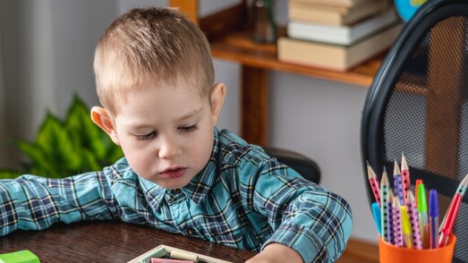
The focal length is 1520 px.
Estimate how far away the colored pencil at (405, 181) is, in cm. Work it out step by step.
Edge pixels: (402, 154), (406, 201)
Real size parallel to the image plane ≈ 4.2 cm
Size in the image = √((406 − 402)² + (201 − 154)²) = 47 px
Depth = focal length × real size ÷ size in the image = 1520 × 4.2 ÷ 47 = 135.8 cm
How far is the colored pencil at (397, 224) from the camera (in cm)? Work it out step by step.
Edge pixels: (395, 196), (399, 246)
Real size parallel to the image plane ≈ 4.4 cm
Size in the image = √((399 − 395)² + (246 − 196)²) = 50 px
Depth = focal length × real size ÷ size in the image = 1520 × 4.4 ÷ 50 = 133.8 cm
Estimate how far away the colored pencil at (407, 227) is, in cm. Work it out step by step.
Edge pixels: (403, 205), (409, 248)
Real size parallel to the image plane ≈ 3.8 cm
Size in the image = √((409 − 403)² + (248 − 205)²) = 43 px
Depth = focal length × real size ÷ size in the image = 1520 × 3.8 ÷ 43 = 134.3 cm
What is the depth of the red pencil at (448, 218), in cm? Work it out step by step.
Edge pixels: (457, 195), (441, 247)
Real size parallel to the image plane ≈ 4.9 cm
Size in the image = √((457 − 441)² + (247 − 195)²) = 54 px
Depth = focal length × real size ÷ size in the image = 1520 × 4.9 ÷ 54 = 137.9 cm
